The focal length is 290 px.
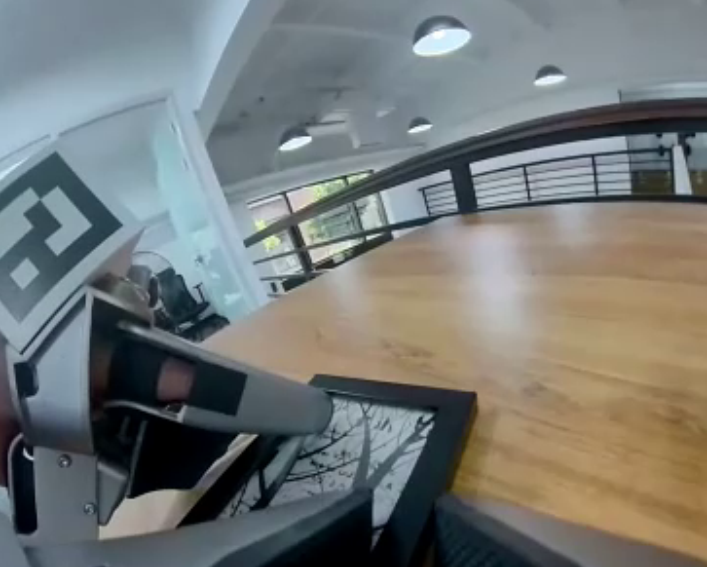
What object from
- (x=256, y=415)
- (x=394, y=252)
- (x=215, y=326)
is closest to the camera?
(x=256, y=415)

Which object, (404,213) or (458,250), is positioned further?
(404,213)

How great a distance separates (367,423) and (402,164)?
3.540 ft

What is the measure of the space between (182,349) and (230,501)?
3.37 inches

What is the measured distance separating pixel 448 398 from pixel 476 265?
265mm

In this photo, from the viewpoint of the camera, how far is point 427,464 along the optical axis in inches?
4.20

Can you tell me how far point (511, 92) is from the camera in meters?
4.41

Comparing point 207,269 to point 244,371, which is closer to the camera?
point 244,371

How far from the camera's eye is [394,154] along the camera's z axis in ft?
19.22

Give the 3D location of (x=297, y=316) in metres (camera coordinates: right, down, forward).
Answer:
(-0.080, 0.045, 0.414)

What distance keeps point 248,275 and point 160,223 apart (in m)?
1.84

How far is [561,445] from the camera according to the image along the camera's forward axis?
0.308ft

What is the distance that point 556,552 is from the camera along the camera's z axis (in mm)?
41

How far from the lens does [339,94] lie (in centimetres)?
457.1

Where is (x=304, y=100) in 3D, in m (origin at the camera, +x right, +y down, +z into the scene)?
(-0.793, -2.812, 4.385)

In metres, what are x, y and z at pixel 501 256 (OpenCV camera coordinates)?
(0.192, -0.042, 0.361)

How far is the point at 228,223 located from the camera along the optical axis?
2427mm

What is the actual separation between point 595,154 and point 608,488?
5.80m

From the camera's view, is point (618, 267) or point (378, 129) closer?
point (618, 267)

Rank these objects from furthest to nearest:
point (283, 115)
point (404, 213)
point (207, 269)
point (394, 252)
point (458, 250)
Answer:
point (404, 213), point (283, 115), point (207, 269), point (394, 252), point (458, 250)

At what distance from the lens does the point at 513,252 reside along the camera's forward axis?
14.22 inches

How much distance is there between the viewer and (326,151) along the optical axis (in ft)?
16.59

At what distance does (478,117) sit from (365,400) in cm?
624.6
